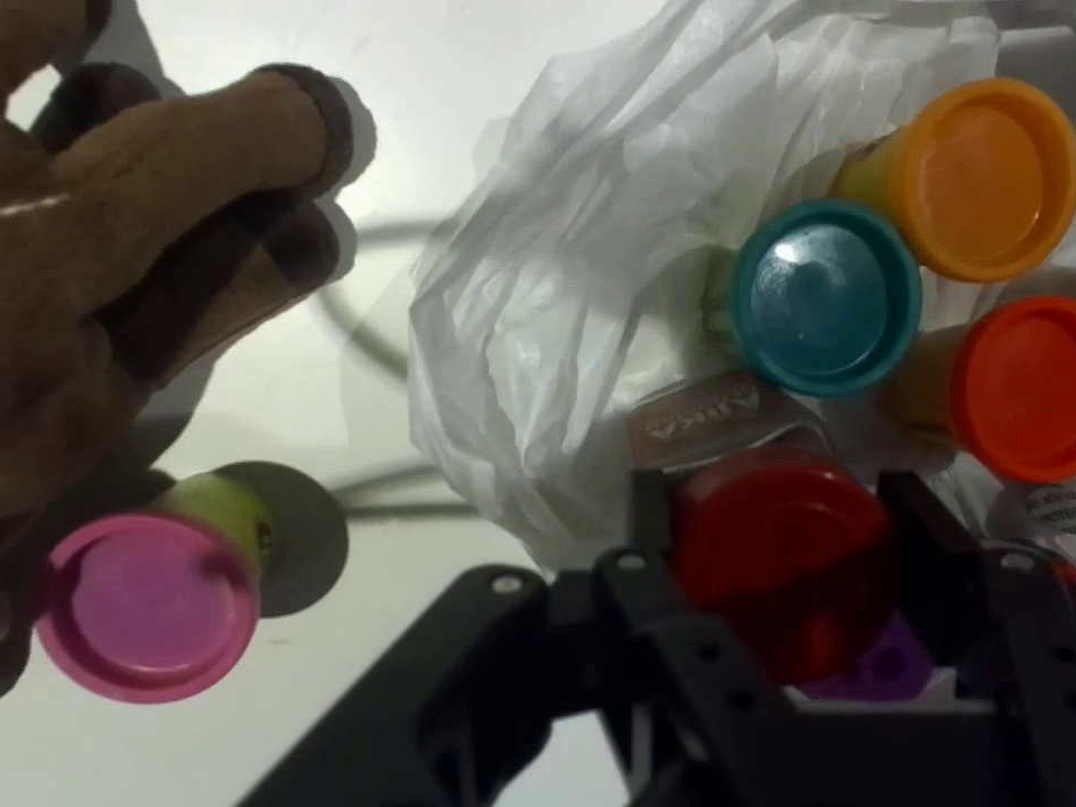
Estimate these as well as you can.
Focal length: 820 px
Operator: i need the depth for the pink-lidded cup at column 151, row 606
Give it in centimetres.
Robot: 20.9
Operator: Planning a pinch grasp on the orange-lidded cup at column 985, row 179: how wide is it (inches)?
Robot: 2.1
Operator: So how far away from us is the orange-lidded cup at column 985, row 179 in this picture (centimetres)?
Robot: 21.5
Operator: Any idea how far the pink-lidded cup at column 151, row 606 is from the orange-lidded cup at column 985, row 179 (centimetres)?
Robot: 24.2
